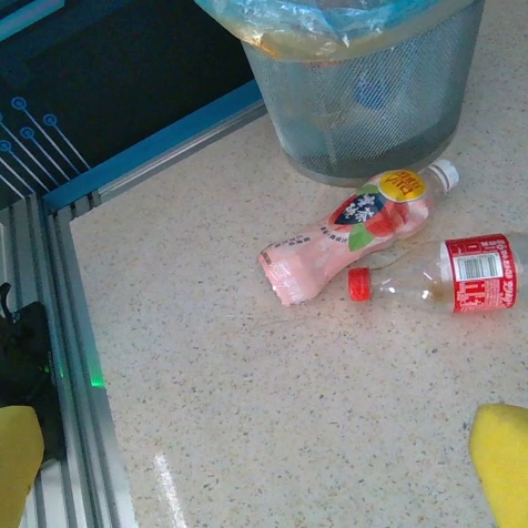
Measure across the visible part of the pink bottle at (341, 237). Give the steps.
Physical size ≈ 20.5 cm
Edge pixels: (271, 282), (453, 168)
Apparent size = √((453 - 271)² + (282 - 168)²) = 215 px
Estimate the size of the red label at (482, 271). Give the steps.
Physical size ≈ 5.9 cm
Edge pixels: (478, 237), (487, 310)
Apparent size = √((487 - 478)² + (310 - 237)²) = 74 px
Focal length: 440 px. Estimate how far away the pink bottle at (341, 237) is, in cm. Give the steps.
Distance = focal length × physical size / apparent size = 440 × 20.5 / 215 = 42.0 cm
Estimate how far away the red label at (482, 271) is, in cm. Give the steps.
Distance = focal length × physical size / apparent size = 440 × 5.9 / 74 = 35.1 cm
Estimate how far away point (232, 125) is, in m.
0.643
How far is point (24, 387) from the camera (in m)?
0.436
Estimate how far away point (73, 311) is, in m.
0.527
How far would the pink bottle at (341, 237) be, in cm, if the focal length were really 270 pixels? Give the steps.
Distance = focal length × physical size / apparent size = 270 × 20.5 / 215 = 25.7 cm
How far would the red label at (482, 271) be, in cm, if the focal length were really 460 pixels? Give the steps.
Distance = focal length × physical size / apparent size = 460 × 5.9 / 74 = 36.7 cm
